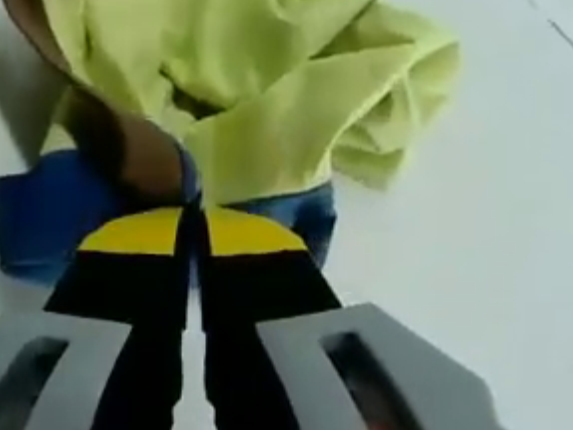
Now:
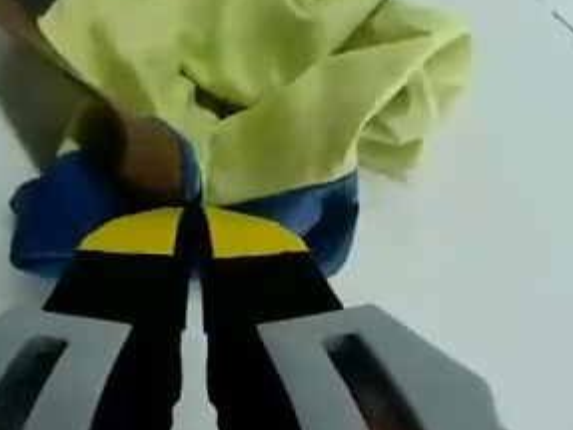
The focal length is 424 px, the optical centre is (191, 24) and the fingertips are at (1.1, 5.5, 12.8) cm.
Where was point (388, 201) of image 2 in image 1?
[367, 209]
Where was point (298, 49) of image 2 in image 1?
[277, 52]
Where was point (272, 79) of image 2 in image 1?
[250, 81]
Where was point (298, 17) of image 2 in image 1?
[279, 18]
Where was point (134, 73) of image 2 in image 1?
[120, 70]
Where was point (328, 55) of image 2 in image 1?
[308, 59]
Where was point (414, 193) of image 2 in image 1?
[393, 201]
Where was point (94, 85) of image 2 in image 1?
[84, 81]
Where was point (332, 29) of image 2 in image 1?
[314, 32]
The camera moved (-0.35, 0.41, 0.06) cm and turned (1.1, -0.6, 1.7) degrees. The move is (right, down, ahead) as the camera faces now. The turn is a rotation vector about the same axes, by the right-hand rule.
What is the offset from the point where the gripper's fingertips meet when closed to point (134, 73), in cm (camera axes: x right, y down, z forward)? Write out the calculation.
In image 1: (120, 70)
Lens distortion: small
Corrected for the turn = (120, 70) rotated by (-1.1, 0.6, -1.7) degrees = (126, 80)
Shift in x = 126 − 134 = -8 px, too small to triangulate
Depth ≈ 18.0 cm
Right of the camera = (x − centre x) × depth ÷ focal length = (134 − 191) × 18.0 ÷ 424 = -2.4 cm
Down from the camera = (y − centre y) × depth ÷ focal length = (73 − 24) × 18.0 ÷ 424 = 2.1 cm
From the fingertips = (right, down, depth) − fingertips = (-2.4, 2.1, 18.0) − (1.1, 5.5, 12.8) = (-3.5, -3.4, 5.2) cm
Between the fingers? no
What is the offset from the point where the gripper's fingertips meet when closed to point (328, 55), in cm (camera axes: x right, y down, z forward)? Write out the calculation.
In image 1: (308, 59)
Lens distortion: too large to triangulate
Depth ≈ 15.8 cm
Right of the camera ≈ 5.3 cm
Down from the camera ≈ 1.2 cm
From the fingertips = (right, down, depth) − fingertips = (5.3, 1.2, 15.8) − (1.1, 5.5, 12.8) = (4.2, -4.3, 3.0) cm
Between the fingers? no
